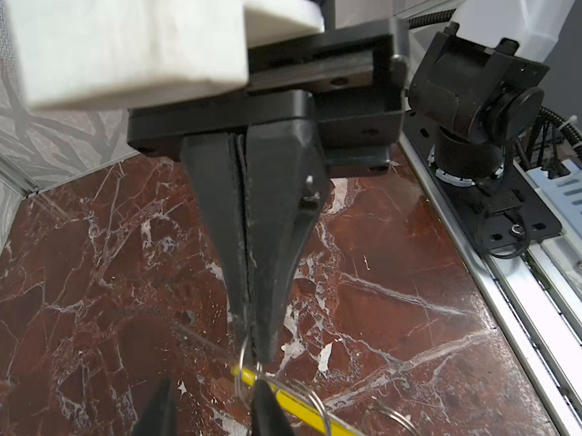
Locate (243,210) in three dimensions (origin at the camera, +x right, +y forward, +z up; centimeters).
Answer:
(-1.7, 12.0, 0.2)

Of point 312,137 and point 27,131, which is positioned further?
point 27,131

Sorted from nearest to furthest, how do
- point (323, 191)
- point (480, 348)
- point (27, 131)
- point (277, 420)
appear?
point (277, 420), point (323, 191), point (480, 348), point (27, 131)

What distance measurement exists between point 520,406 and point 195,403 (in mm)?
282

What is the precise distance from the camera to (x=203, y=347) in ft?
1.27

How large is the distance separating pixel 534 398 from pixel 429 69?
26.3cm

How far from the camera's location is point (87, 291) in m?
0.46

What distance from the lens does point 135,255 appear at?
1.572 ft

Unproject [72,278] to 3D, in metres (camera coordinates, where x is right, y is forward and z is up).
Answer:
(-0.347, 0.482, -0.091)

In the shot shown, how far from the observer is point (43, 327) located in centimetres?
44.5

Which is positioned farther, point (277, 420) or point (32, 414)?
point (32, 414)

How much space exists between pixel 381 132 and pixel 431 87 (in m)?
0.23

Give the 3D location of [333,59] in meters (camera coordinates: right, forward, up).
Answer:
(0.013, 0.116, 0.049)

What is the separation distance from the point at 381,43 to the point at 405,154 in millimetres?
374

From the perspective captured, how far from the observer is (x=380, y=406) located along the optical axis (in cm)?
33.1

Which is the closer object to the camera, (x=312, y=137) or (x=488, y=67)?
(x=312, y=137)

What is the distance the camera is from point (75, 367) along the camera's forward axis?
403 mm

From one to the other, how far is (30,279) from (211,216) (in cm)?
57.1

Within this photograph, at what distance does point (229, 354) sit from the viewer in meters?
0.38

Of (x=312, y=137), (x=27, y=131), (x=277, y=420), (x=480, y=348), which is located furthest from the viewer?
(x=27, y=131)

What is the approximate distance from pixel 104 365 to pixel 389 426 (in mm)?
323

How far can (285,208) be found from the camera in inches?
4.46

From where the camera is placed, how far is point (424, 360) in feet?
1.13
